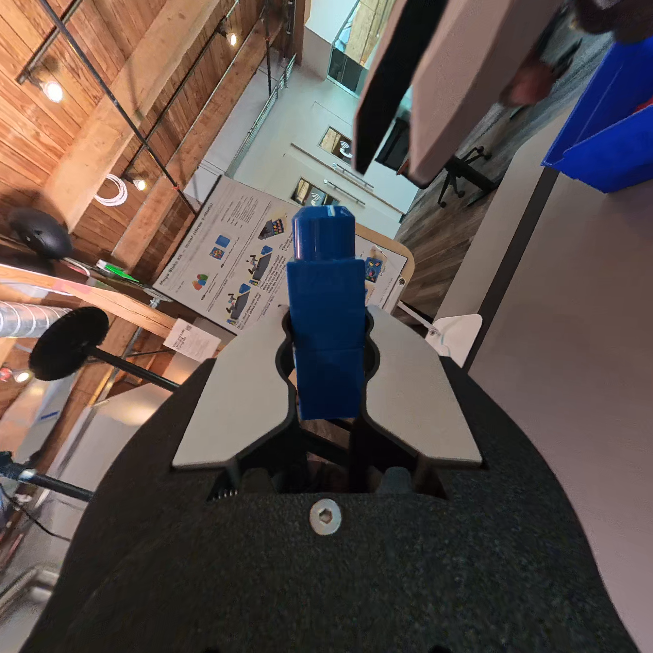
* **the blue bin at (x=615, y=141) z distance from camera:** 31 cm
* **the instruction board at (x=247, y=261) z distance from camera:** 55 cm
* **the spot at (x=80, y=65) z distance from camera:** 225 cm
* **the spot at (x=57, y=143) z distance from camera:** 239 cm
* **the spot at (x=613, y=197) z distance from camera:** 37 cm
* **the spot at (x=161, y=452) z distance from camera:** 6 cm
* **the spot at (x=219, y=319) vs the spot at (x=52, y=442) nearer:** the spot at (x=219, y=319)
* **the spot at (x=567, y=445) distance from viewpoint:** 28 cm
